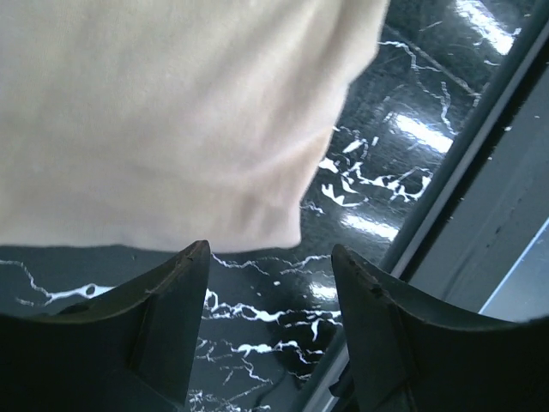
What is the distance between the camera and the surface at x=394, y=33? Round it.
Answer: Close to 0.19 meters.
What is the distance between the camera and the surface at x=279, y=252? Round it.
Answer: Close to 0.23 meters.
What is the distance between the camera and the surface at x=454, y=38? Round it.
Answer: Close to 0.21 meters.
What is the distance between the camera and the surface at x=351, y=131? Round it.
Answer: Close to 0.21 meters.
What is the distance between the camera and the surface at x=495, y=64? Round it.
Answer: Close to 0.23 meters.
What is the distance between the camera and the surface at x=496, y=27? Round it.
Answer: Close to 0.21 meters.
